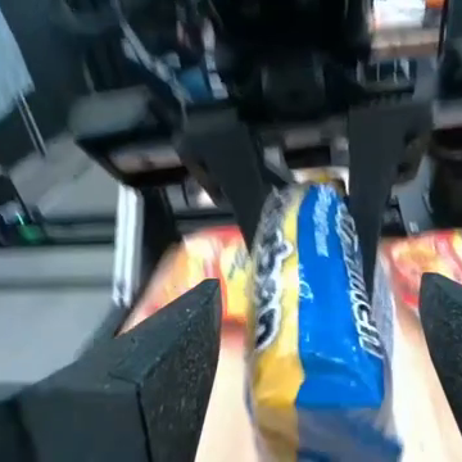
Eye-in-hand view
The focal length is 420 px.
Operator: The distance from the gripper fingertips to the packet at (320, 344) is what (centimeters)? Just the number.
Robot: 2.2
